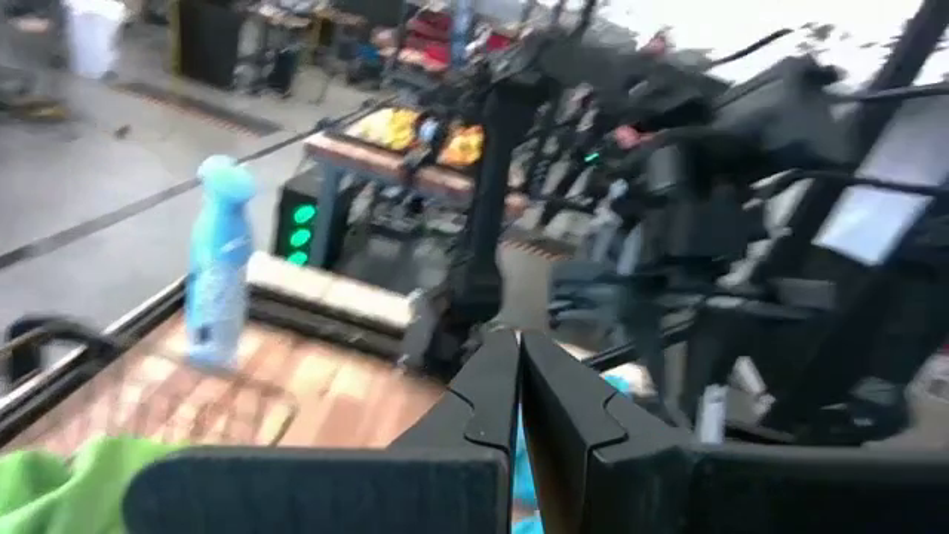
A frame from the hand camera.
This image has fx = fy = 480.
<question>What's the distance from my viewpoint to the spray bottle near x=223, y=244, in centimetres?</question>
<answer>49.3 centimeters</answer>
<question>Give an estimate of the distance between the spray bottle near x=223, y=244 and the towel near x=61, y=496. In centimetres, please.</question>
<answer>27.2 centimeters</answer>
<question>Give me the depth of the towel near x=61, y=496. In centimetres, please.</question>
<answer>27.2 centimeters</answer>
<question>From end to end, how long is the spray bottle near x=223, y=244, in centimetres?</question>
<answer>23.8 centimeters</answer>
